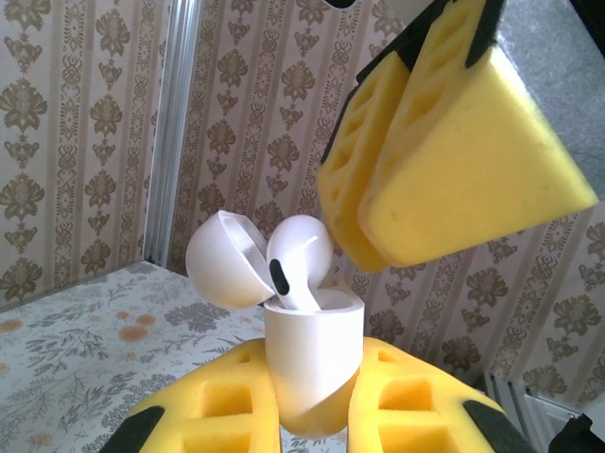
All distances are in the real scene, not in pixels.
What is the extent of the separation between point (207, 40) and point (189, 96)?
0.117 meters

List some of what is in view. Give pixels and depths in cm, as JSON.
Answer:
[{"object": "earbuds", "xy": [301, 247], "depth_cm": 7.8}, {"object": "white charging case", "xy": [315, 344], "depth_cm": 6.8}]

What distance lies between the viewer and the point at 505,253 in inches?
24.32

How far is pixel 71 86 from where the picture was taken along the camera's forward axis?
1.877 feet

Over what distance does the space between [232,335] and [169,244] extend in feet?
1.126

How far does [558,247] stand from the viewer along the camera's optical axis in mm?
591

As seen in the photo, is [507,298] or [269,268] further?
[507,298]

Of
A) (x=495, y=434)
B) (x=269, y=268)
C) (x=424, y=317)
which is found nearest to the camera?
(x=495, y=434)

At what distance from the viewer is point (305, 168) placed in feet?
2.326

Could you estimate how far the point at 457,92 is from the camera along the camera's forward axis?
0.063 meters

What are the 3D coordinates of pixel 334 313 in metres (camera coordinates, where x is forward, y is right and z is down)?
(0.069, 0.005, 0.016)

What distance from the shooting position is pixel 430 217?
0.069 meters

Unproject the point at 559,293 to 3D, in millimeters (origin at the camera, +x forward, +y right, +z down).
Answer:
(601, 418, 109)

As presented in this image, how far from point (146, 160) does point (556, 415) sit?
2.886ft

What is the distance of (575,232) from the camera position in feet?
1.898

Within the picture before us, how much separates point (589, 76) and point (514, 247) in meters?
0.618

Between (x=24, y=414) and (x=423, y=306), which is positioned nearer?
(x=24, y=414)

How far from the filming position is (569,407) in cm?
60.8
